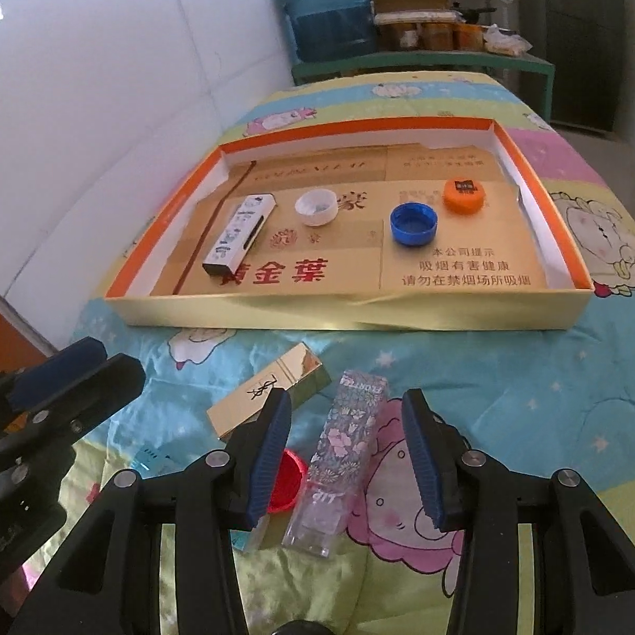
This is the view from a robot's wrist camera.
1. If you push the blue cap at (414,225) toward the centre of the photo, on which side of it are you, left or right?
right
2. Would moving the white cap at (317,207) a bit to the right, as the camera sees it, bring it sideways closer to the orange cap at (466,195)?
yes
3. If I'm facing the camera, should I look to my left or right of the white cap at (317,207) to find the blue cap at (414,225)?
left
